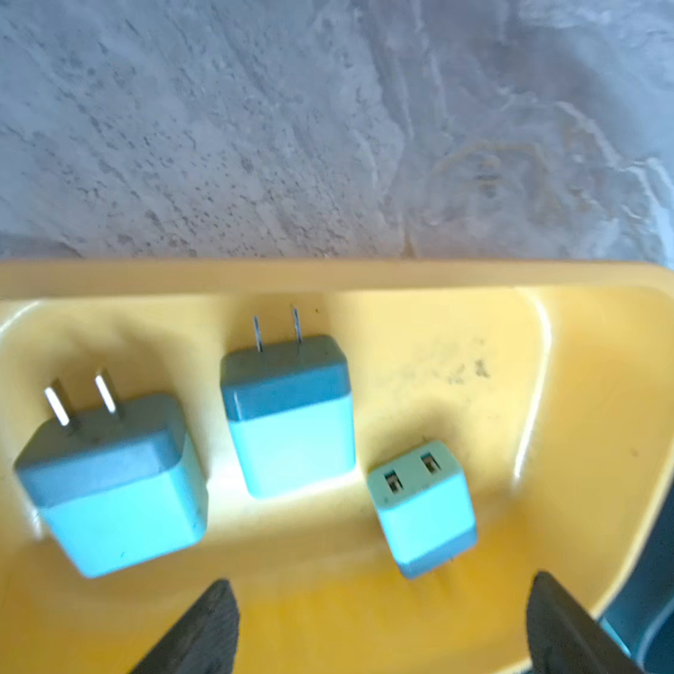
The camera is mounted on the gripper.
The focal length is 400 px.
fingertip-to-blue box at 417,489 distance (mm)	73
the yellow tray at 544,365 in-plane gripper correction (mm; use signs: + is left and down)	-78, -1
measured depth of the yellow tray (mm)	191
